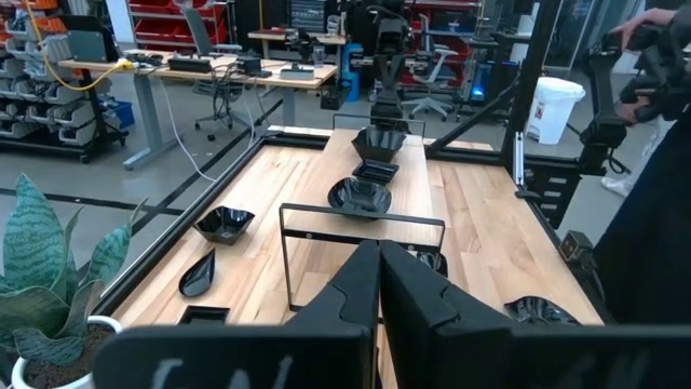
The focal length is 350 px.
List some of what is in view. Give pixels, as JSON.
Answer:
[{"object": "person", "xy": [653, 162]}]

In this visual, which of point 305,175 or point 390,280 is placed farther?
point 305,175

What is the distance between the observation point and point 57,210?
2.15m

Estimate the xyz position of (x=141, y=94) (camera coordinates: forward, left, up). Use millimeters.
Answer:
(2638, 1570, 787)

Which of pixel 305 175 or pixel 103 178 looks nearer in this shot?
pixel 305 175

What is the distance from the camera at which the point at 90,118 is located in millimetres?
2672

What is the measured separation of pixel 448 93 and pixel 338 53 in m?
1.40

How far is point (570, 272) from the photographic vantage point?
0.62 metres

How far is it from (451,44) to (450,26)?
19.6cm

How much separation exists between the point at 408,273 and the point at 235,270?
55.4 centimetres

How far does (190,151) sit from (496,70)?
3.07 meters

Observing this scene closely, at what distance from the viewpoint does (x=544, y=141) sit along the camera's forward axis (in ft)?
11.60

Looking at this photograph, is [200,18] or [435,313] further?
[200,18]

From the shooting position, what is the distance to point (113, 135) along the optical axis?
2925 millimetres

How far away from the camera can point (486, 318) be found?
2.39 inches

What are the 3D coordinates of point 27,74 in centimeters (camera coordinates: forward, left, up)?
(242.9, 224.9, 86.9)

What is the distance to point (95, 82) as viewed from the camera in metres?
2.46

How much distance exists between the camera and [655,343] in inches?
1.36
